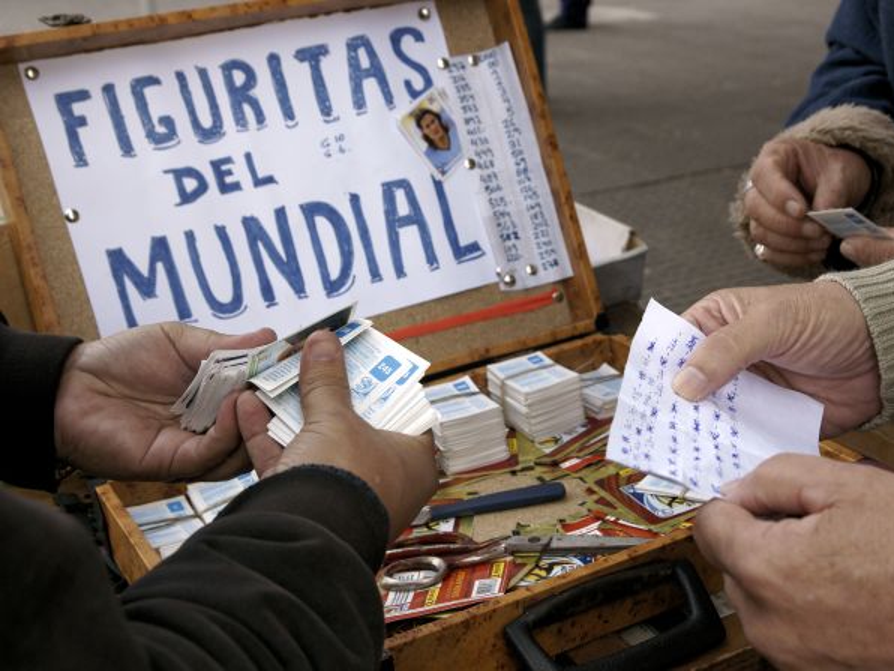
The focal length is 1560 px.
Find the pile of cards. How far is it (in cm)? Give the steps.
Pixel: (368, 385)
Edges: (255, 392), (419, 380)
Span in pixels = √((419 − 255)² + (392 − 380)²) = 164 px
True span ≈ 10.8 cm
Distance from the camera = focal length × true span ÷ span in pixels = 1560 × 10.8 ÷ 164 = 102.7 cm
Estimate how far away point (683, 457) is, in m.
0.98
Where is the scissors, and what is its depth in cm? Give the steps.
Pixel: (471, 551)
Edges: (378, 572), (648, 539)
Span in pixels = √((648 − 378)² + (572 − 539)²) = 272 px
True span ≈ 18.8 cm
Distance from the camera = focal length × true span ÷ span in pixels = 1560 × 18.8 ÷ 272 = 107.8 cm
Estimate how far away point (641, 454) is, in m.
0.98
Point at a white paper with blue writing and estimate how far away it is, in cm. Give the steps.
Pixel: (509, 171)
Edges: (479, 54), (536, 285)
Span in pixels = √((536 − 479)² + (285 − 54)²) = 238 px
True span ≈ 21.5 cm
Distance from the camera = focal length × true span ÷ span in pixels = 1560 × 21.5 ÷ 238 = 140.9 cm
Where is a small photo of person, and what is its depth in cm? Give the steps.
Pixel: (434, 134)
Edges: (420, 99), (449, 171)
Span in pixels = √((449 − 420)² + (171 − 99)²) = 78 px
True span ≈ 6.9 cm
Distance from the camera = focal length × true span ÷ span in pixels = 1560 × 6.9 ÷ 78 = 138.0 cm
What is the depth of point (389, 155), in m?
1.38
